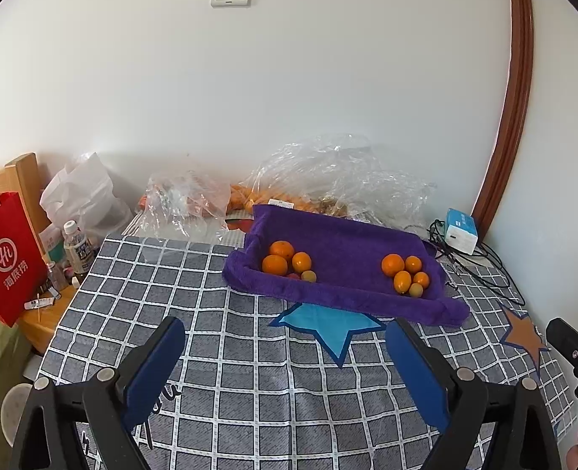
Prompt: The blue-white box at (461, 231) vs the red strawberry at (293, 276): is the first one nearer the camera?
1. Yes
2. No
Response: 2. No

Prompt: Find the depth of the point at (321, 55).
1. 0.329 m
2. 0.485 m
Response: 2. 0.485 m

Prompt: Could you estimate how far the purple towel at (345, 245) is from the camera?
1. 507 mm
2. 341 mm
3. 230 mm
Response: 1. 507 mm

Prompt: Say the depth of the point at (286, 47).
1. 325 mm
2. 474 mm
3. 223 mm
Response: 2. 474 mm

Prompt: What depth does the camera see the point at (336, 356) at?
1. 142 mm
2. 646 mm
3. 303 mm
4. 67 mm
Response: 3. 303 mm

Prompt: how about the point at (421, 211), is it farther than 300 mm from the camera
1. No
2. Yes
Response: 2. Yes

